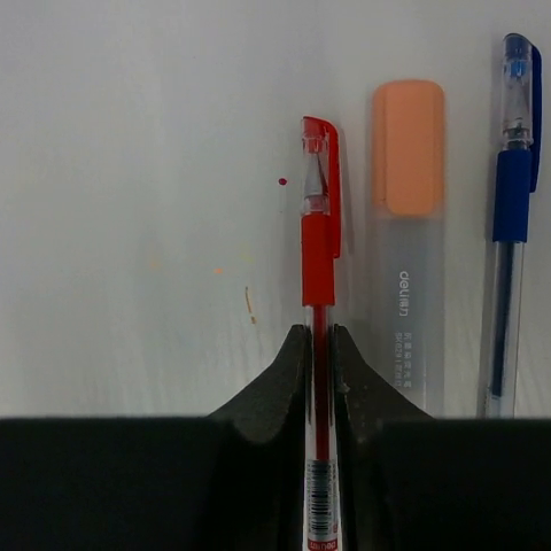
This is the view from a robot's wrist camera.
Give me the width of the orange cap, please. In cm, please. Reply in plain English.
Best guess: 2.2 cm.
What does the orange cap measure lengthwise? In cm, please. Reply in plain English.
I make the orange cap about 4.4 cm.
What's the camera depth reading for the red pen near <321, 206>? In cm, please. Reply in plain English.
It's 14.4 cm away.
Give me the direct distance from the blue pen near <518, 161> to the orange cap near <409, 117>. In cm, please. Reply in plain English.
3.7 cm
